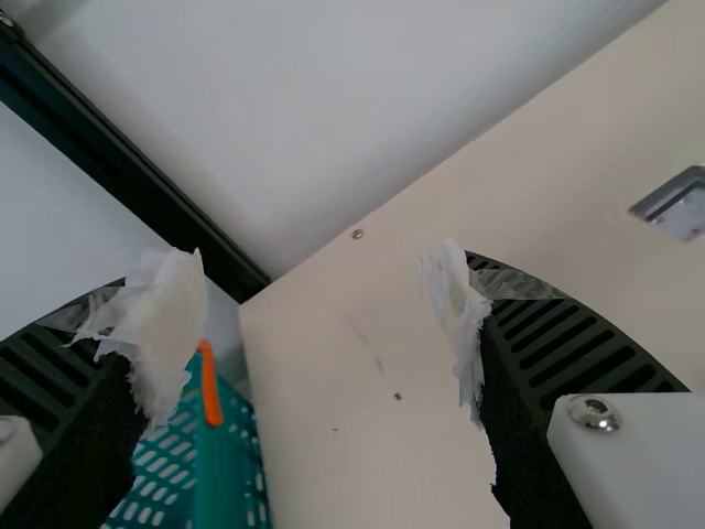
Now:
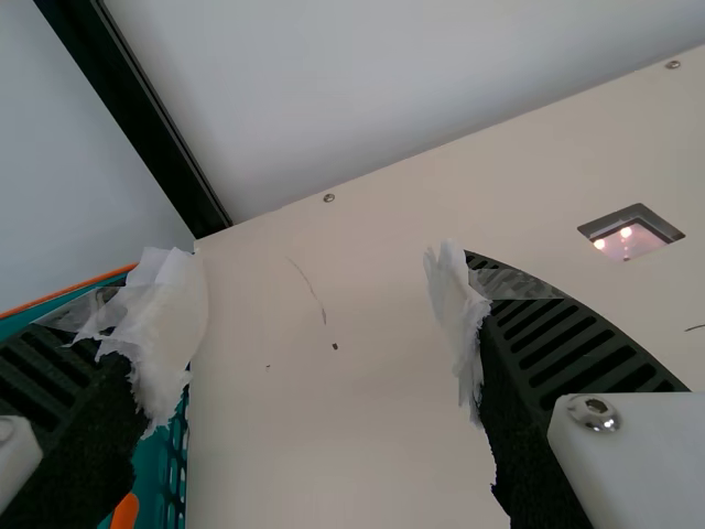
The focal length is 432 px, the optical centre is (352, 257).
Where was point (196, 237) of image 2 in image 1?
[239, 302]
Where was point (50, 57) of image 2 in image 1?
[65, 173]
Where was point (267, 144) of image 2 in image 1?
[283, 195]
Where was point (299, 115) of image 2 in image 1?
[307, 158]
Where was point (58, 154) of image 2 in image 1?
[94, 257]
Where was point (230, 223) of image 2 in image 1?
[268, 280]
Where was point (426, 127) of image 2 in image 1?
[438, 133]
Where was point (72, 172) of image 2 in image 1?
[110, 269]
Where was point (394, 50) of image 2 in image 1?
[386, 68]
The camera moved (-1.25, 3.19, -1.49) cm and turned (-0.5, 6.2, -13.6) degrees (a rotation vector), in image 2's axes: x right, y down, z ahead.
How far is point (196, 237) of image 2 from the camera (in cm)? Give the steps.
Match in image 1: (239, 302)
Lens distortion: small
With the camera's turn undone = (239, 302) rotated by (0.5, -6.2, 13.6) degrees = (181, 265)
Disparity in y = 265 − 237 = 28 px
Pixels from centre = 265 − 257 = 8 px
Depth = (focal length × move down − pixels from centre × move ahead) / disparity = (432 × 3.19 − 8 × (-1.49)) / 28 = (1378.08 − (-11.92)) / 28 = 1390 / 28 = 49.6 cm
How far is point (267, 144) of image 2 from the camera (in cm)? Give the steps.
Match in image 1: (283, 195)
Lens distortion: small
With the camera's turn undone = (283, 195) rotated by (0.5, -6.2, 13.6) degrees = (252, 169)
Disparity in y = 169 − 144 = 25 px
Pixels from centre = 169 − 257 = -88 px
Depth = (focal length × move down − pixels from centre × move ahead) / disparity = (432 × 3.19 − (-88) × (-1.49)) / 25 = (1378.08 − 131.12) / 25 = 1246.96 / 25 = 49.9 cm
